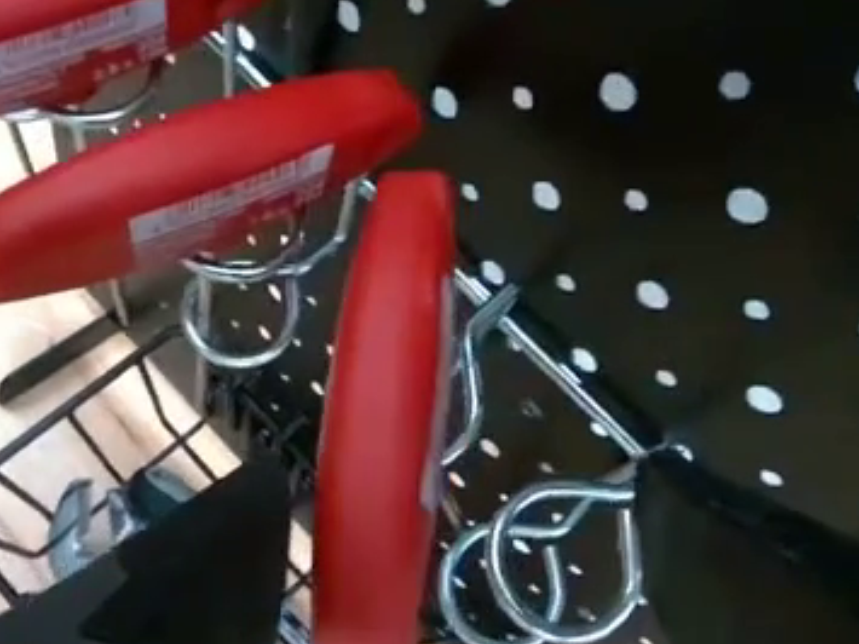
Q: Would you say the red T-handle at 378,514 is left or right of the gripper?
A: left
Q: The red T-handle at 378,514 is how far from the camera, in cm?
A: approximately 9.6 centimeters
